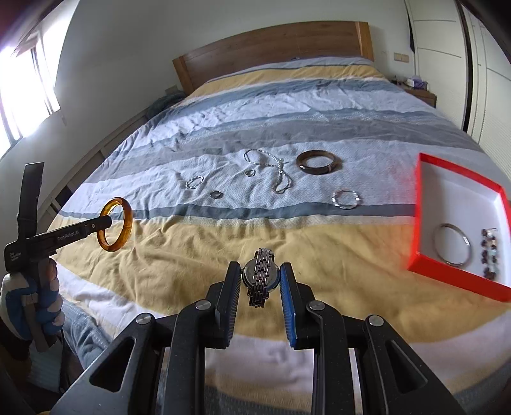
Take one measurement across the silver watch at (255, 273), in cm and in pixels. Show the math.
True size ≈ 2.3 cm
Edges: (244, 266), (275, 288)
Size in the image = √((275 − 244)² + (288 − 266)²) = 38 px
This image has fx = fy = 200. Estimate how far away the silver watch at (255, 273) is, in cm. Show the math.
Distance from the camera = focal length × true size / size in the image = 200 × 2.3 / 38 = 12.1 cm
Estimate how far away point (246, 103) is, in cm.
77.2
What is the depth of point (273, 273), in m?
0.114
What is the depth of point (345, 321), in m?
0.070
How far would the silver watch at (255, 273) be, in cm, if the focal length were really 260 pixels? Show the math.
Distance from the camera = focal length × true size / size in the image = 260 × 2.3 / 38 = 15.7 cm
